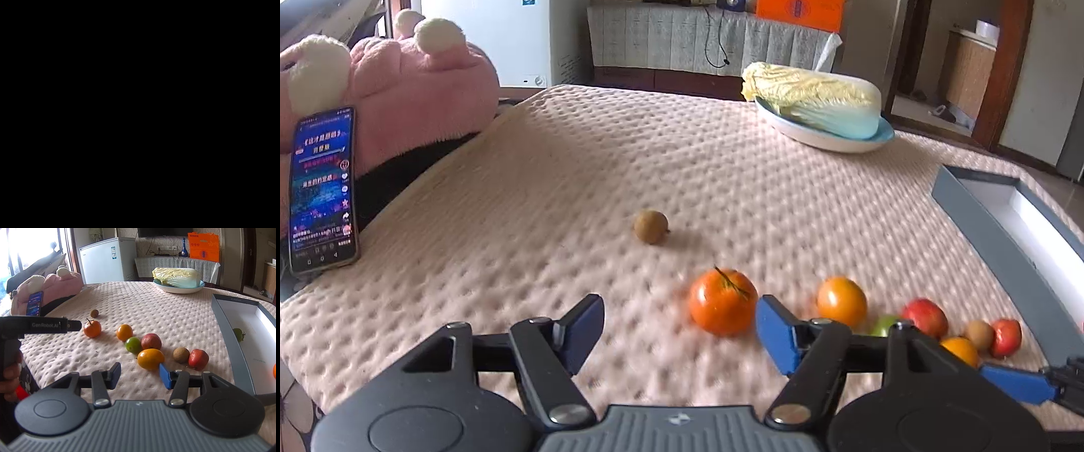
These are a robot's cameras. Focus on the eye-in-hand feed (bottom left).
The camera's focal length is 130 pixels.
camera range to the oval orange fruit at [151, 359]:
17.1 centimetres
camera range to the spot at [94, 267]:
182.4 centimetres
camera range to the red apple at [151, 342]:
19.8 centimetres
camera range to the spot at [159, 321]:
29.3 centimetres
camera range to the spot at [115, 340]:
25.3 centimetres
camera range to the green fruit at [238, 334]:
18.9 centimetres
